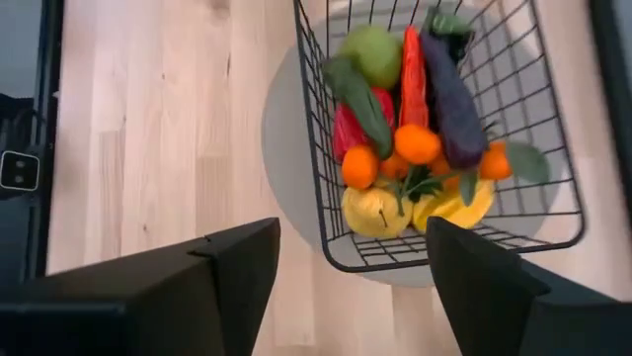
Q1. Need to know if the apple seen at (373, 54) is further from the camera than the disc seen at (284, 129).
A1. nope

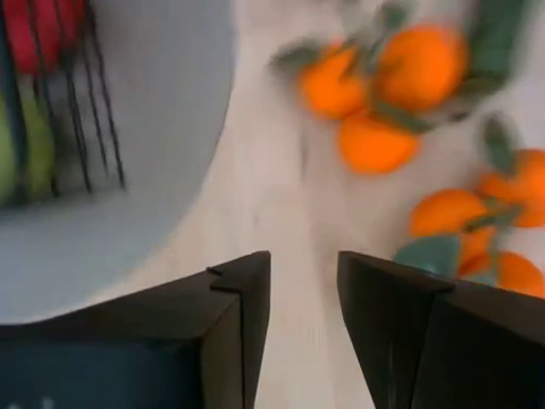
Q2. Need to know if the tangerines seen at (394, 102) is further from the camera than the surface at (296, 141).
A2. nope

